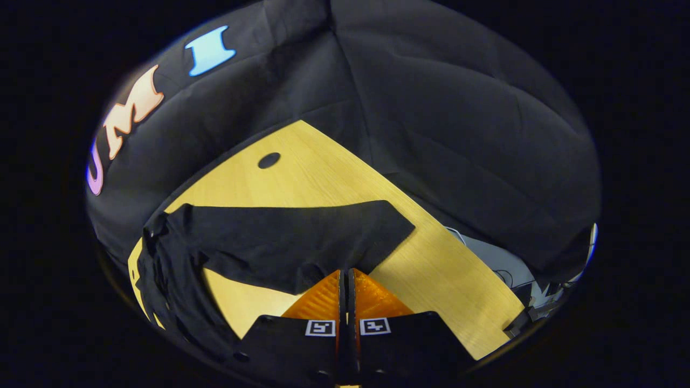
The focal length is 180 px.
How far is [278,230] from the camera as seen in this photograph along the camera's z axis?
0.239 m

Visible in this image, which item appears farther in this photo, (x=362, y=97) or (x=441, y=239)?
(x=362, y=97)

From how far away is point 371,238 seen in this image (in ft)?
0.661

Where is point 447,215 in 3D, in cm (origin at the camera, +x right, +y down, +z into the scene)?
(56.4, 2.7, 82.8)

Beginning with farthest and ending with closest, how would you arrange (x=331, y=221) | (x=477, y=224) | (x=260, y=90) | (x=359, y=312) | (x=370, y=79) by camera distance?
(x=477, y=224) → (x=370, y=79) → (x=260, y=90) → (x=331, y=221) → (x=359, y=312)

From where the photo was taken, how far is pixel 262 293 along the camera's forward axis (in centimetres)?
18.6

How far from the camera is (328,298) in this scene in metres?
0.100

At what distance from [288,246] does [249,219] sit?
9.8 centimetres

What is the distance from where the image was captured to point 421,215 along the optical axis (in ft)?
0.685

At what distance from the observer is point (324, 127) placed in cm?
74.0

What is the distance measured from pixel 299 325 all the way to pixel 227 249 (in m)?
0.228

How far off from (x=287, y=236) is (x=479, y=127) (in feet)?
2.072

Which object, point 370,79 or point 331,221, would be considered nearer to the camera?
point 331,221

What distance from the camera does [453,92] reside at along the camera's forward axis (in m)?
0.349

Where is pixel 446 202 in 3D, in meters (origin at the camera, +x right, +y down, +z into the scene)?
(0.523, -0.048, 0.776)

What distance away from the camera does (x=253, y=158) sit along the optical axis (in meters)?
0.379

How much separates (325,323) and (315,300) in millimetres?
31

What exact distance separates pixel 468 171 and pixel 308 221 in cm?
64.6

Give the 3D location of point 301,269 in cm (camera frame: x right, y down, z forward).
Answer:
(-4.7, 7.8, 19.7)

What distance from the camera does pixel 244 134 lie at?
54.5 centimetres

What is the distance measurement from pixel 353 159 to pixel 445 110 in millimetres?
445

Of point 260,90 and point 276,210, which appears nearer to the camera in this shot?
point 276,210

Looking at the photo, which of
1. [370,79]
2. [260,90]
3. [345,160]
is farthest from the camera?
[370,79]
